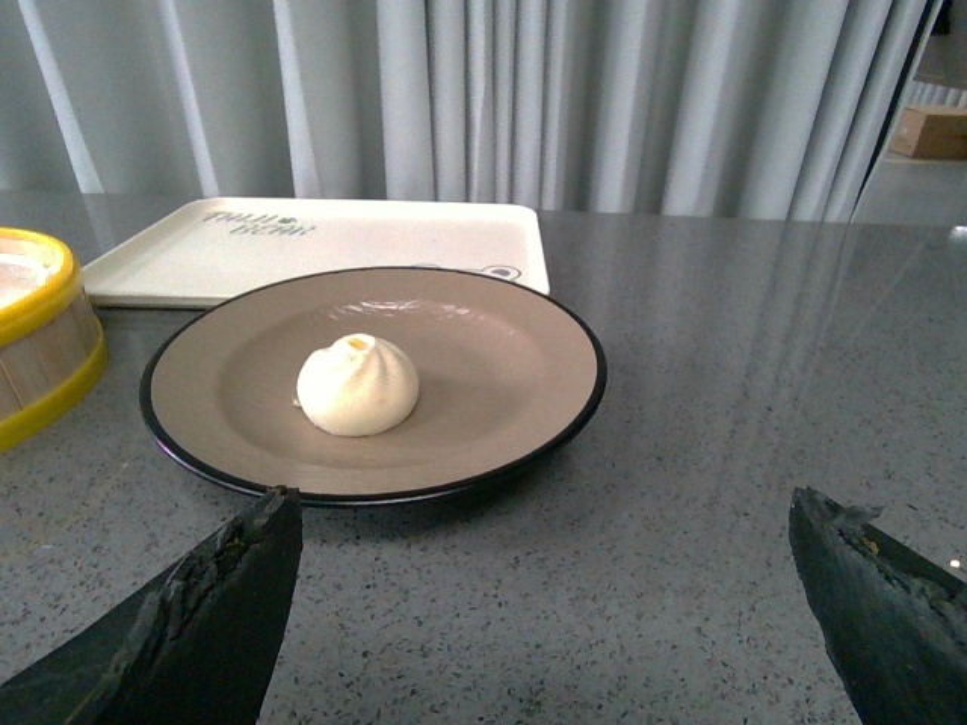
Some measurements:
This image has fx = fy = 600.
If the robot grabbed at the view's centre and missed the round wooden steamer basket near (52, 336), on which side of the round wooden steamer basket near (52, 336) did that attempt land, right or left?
Right
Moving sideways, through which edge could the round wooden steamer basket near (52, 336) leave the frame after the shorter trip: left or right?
Left
